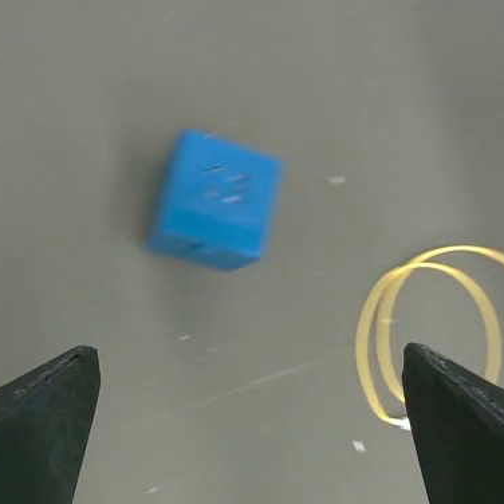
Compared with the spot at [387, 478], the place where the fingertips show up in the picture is higher.
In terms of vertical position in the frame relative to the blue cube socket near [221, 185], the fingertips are further down.
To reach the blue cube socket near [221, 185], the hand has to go left.
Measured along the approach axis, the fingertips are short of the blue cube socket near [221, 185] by 14.3 cm.
